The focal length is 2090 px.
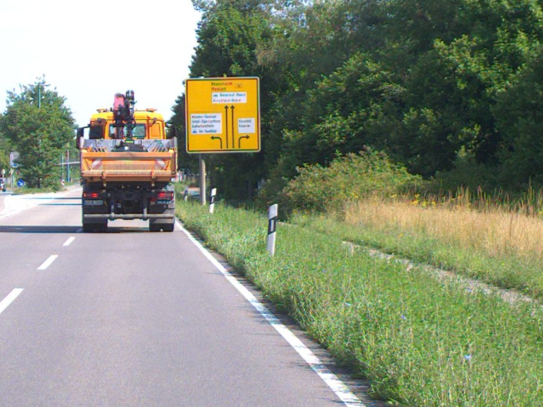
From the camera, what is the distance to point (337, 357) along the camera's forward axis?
17329 millimetres

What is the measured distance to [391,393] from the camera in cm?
1419

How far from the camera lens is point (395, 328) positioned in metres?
16.0

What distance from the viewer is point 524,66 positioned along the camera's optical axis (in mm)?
73307

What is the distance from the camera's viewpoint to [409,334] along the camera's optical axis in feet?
50.1

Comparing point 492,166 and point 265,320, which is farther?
point 492,166

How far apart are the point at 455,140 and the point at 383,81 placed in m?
5.51

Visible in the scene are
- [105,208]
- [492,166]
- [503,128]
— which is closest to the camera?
[105,208]

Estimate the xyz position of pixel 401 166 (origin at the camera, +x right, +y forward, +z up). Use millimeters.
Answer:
(4583, 73718, 1299)

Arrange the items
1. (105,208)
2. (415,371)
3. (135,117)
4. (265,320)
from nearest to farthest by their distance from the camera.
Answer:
(415,371)
(265,320)
(105,208)
(135,117)

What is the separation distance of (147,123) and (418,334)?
40.5 metres

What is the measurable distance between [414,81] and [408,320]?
6420 cm

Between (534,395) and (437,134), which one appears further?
(437,134)

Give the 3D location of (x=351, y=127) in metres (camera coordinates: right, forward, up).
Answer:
(3.03, 79.60, 2.88)

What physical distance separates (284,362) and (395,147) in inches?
2279

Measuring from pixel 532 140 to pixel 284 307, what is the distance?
43.9m

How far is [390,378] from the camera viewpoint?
14703mm

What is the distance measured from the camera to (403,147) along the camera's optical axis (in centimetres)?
7412

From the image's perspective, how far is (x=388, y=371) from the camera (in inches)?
589

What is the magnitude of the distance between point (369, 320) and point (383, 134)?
62.2 metres

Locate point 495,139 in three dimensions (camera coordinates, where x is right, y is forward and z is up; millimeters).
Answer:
(7782, 73146, 2190)

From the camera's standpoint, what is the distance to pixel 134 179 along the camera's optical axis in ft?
180

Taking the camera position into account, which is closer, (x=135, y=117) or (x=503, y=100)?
(x=135, y=117)
